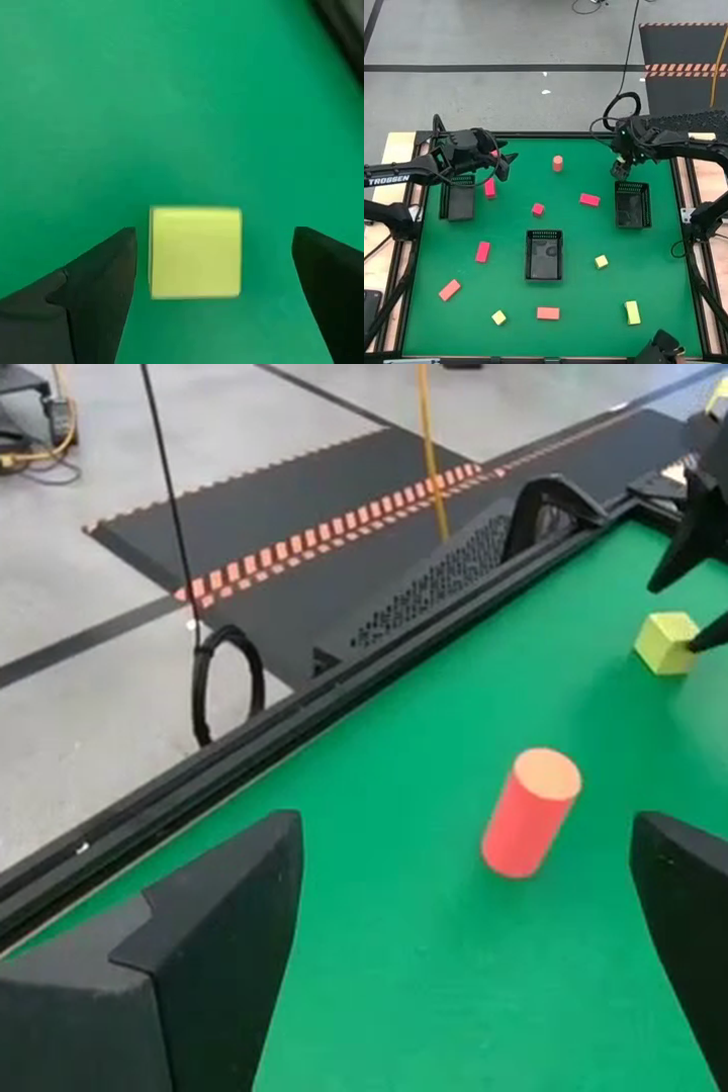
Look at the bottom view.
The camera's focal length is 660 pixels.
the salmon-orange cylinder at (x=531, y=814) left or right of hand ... right
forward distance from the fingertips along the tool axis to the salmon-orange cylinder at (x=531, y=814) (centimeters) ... 15.8
